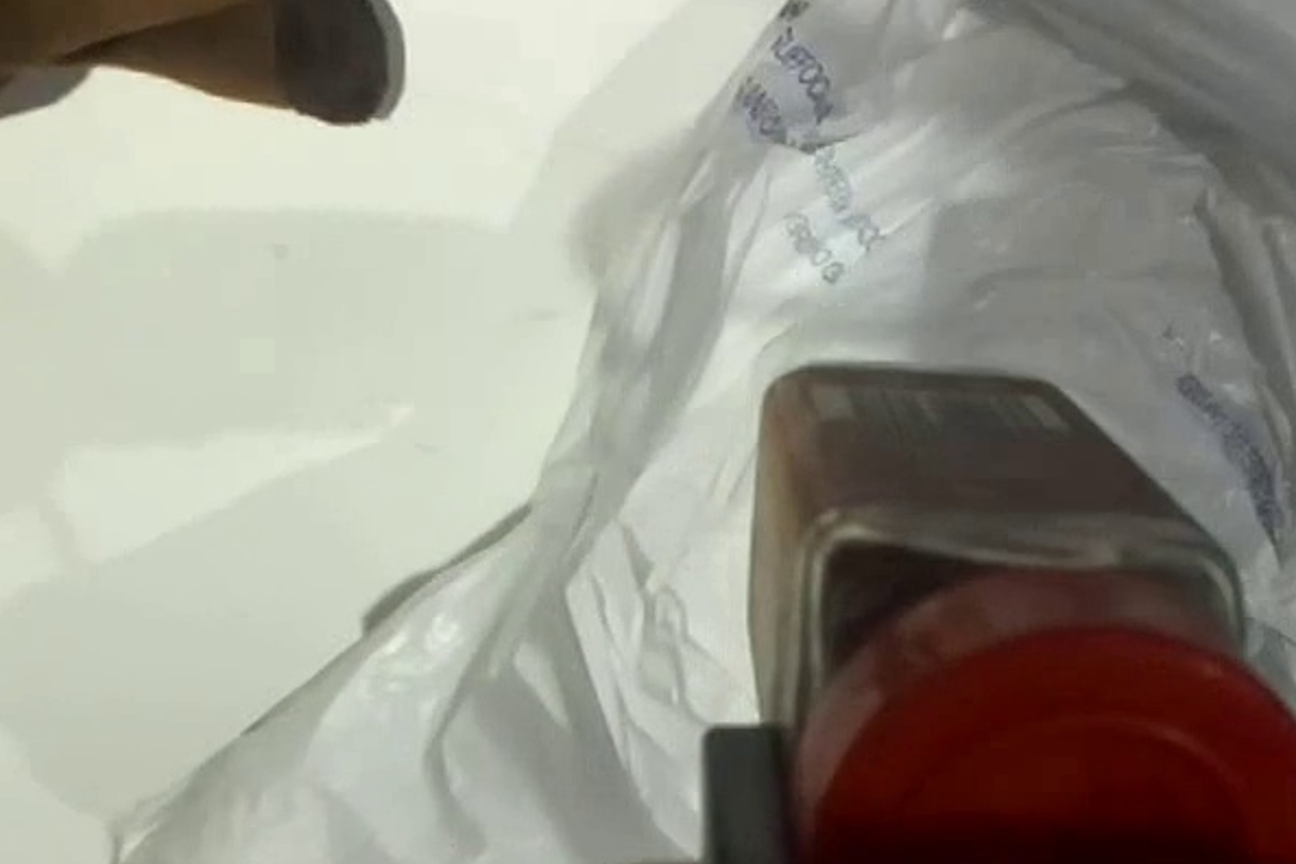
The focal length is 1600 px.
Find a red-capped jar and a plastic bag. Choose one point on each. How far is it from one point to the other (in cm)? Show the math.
Red-capped jar: at (1057, 771), depth ≈ 12.7 cm
Plastic bag: at (1037, 177), depth ≈ 38.1 cm
Gap in the image plane ≈ 12.7 cm
Depth gap = 38.1 - 12.7 = 25.4 cm
Distance = √(gap in the image plane² + depth gap²) = √(12.7² + 25.4²) = 28.4 cm
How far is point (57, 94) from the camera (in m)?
0.38
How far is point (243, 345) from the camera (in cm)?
41.6
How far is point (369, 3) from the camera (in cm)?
36.6
